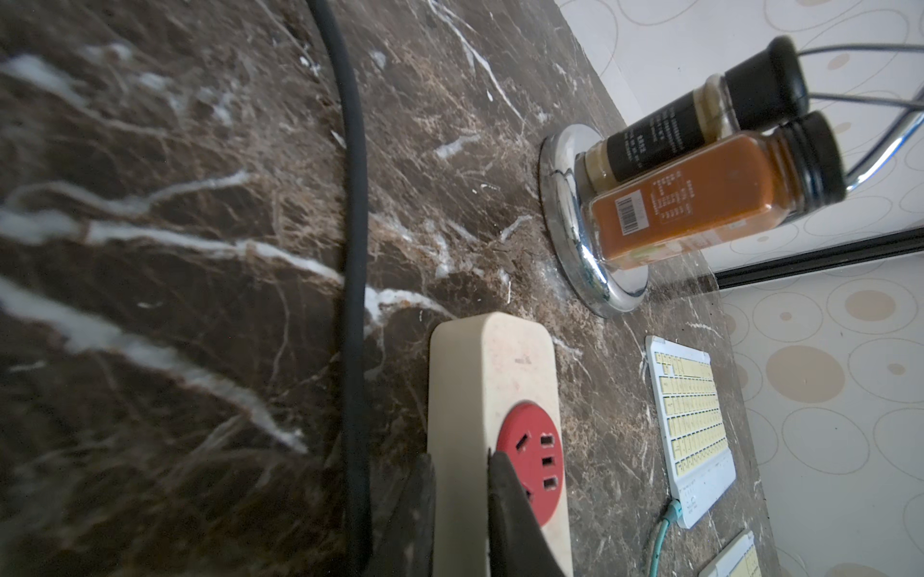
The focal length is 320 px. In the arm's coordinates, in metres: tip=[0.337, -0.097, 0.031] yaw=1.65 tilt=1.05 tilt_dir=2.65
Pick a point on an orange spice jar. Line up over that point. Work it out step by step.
Orange spice jar: pixel (701, 200)
Going straight down, the gripper lands at: (409, 462)
Offset right in the picture: about 0.117 m
Offset up in the picture: about 0.112 m
Picture right, in the arm's axes = (cos(yaw), sin(yaw)) = (cos(1.65), sin(1.65)) = (-0.079, 0.997)
Picture up, in the arm's axes = (-sin(yaw), cos(yaw)) = (-0.997, -0.079)
Move = offset right * picture right + offset up * picture up = 0.117 * (-0.079, 0.997) + 0.112 * (-0.997, -0.079) = (-0.121, 0.108) m
Goal = tip + move = (0.337, -0.097) + (-0.121, 0.108) = (0.216, 0.011) m
Distance to move = sqrt((-0.121)^2 + 0.108^2) = 0.162 m
Already lined up (within 0.02 m)? 0.162 >= 0.02, so no
